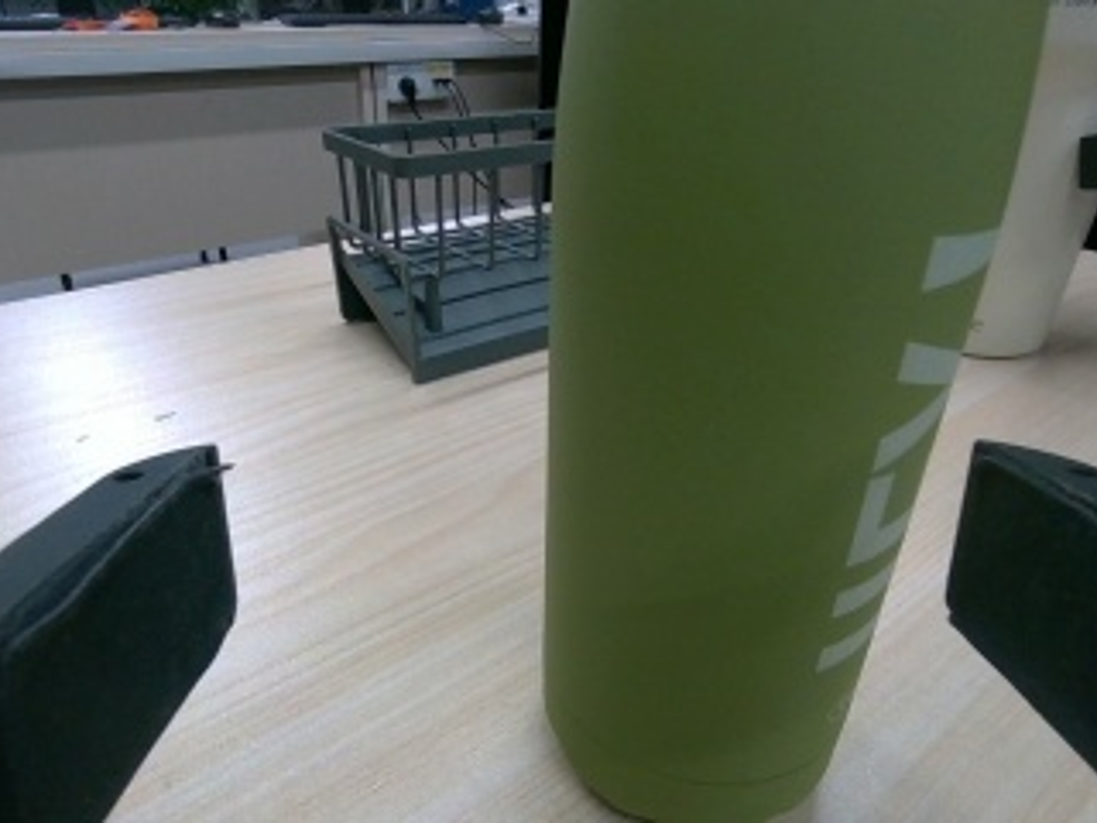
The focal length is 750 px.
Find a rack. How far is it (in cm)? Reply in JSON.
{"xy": [474, 313], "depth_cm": 38.2}
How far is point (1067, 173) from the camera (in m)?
0.333
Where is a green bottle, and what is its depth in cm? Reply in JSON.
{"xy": [790, 132], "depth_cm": 9.0}
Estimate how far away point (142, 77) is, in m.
1.380
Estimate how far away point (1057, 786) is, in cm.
17.1
